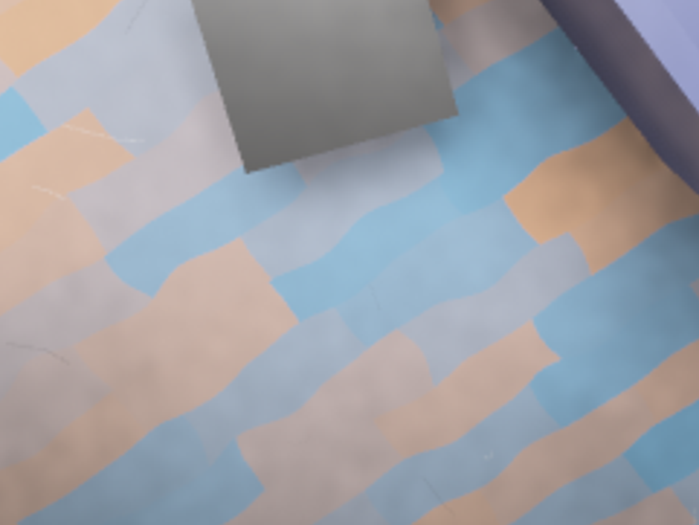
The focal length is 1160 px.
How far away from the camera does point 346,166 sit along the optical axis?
191mm

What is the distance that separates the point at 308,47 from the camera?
0.16m

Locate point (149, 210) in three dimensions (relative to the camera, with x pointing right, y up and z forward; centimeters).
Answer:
(-3.3, 0.9, 19.4)

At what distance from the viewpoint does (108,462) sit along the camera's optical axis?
0.21 m

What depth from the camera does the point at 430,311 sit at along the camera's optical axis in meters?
0.20

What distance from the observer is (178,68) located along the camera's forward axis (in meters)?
0.19

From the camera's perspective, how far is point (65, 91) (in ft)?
0.62

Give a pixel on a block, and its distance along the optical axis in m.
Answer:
(320, 33), 0.155 m

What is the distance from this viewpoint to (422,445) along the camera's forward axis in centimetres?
20.5

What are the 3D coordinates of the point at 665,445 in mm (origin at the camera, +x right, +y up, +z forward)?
(56, -32, 204)

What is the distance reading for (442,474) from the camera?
20.6 centimetres
